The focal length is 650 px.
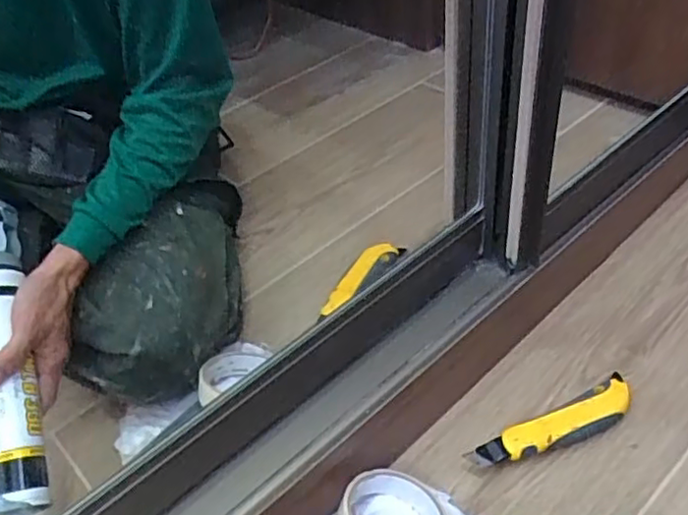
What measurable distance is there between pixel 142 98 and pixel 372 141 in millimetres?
469

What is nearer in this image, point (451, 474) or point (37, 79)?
point (451, 474)

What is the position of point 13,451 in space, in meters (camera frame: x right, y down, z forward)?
(-0.277, 0.163, 0.548)

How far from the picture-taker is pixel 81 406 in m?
0.69

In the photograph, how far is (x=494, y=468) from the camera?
58.8 cm

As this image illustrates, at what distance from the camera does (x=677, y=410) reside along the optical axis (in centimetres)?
62.7

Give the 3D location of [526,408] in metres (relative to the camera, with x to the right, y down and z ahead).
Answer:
(0.180, 0.149, 0.646)

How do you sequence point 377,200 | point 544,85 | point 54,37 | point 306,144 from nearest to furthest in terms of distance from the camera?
point 544,85, point 54,37, point 377,200, point 306,144

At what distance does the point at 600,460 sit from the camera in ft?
1.95

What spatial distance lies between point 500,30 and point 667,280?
40.3cm

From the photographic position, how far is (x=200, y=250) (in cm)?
69.8

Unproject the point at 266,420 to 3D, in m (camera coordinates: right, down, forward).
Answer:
(-0.062, 0.131, 0.528)

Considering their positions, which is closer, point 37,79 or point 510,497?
point 510,497

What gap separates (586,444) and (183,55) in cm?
55.1

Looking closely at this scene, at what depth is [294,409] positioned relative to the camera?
536 millimetres

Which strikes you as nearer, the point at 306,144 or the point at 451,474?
the point at 451,474

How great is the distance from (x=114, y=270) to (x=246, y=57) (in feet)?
2.48

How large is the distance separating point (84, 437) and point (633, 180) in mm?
644

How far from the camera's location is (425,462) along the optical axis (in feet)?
2.00

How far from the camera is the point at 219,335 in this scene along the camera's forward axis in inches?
26.26

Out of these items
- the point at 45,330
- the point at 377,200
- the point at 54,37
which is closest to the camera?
the point at 45,330

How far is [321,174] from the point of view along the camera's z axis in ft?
3.29

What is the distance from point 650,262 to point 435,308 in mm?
330
